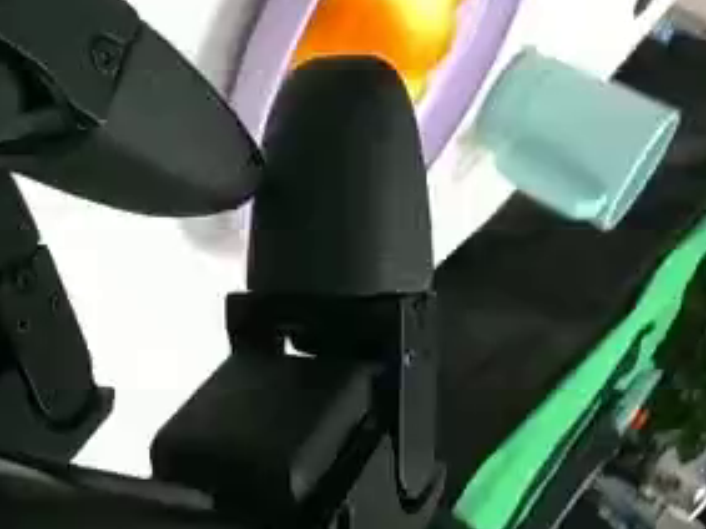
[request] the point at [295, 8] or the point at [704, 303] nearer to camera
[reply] The point at [295, 8]
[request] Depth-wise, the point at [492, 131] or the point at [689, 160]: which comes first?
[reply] The point at [492, 131]
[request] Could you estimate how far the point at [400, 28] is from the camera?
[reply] 12.9 in
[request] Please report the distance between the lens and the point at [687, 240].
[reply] 44.8 in
